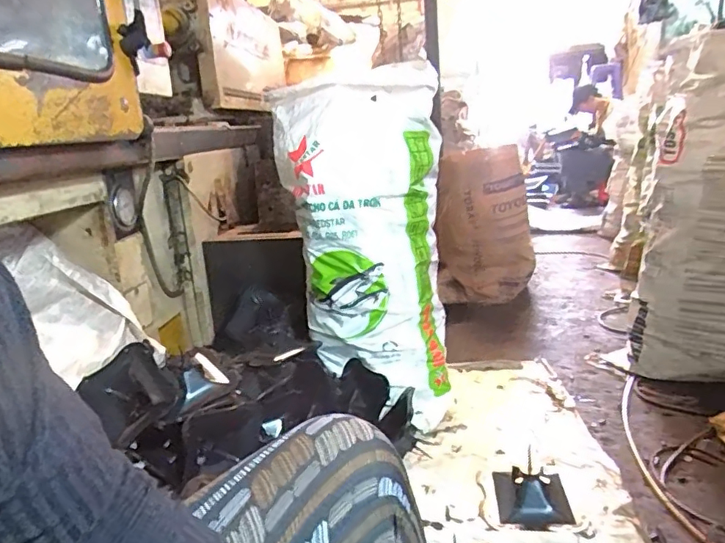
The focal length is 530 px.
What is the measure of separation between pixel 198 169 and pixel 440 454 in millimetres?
1108

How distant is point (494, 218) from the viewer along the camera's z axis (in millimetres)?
2066

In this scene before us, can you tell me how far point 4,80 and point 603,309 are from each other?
2.01 m

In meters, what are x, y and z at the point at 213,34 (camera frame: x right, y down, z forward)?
(-0.608, -0.969, 2.156)

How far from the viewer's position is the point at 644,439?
4.101ft

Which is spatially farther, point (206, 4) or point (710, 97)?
point (206, 4)

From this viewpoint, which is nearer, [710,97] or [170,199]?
[710,97]

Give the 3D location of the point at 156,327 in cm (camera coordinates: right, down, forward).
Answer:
(-57.3, 15.6, 147.4)

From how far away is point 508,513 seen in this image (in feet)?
3.29

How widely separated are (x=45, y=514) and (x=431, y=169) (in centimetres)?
113.9

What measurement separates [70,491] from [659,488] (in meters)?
1.13

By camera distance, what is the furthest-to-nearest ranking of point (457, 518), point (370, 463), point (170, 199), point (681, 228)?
point (170, 199)
point (681, 228)
point (457, 518)
point (370, 463)

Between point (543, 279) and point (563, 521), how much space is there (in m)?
1.69

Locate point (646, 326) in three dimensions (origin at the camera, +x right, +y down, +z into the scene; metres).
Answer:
(0.800, 0.156, 1.519)

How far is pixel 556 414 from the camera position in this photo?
1370mm

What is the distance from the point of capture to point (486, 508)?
1043 millimetres

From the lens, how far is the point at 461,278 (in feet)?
6.86

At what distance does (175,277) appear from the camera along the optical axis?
1.62 m

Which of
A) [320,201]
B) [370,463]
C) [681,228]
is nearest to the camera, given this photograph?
[370,463]

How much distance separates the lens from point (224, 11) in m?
2.27

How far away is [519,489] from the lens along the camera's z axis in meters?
1.03

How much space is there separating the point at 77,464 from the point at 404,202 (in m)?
1.03

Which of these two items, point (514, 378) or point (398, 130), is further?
point (514, 378)
